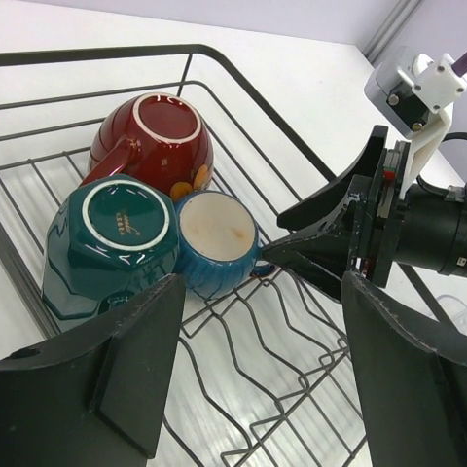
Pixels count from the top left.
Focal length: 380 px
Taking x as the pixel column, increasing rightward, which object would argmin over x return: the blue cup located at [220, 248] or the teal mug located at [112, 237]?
the teal mug
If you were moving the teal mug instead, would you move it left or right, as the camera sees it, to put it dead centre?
right
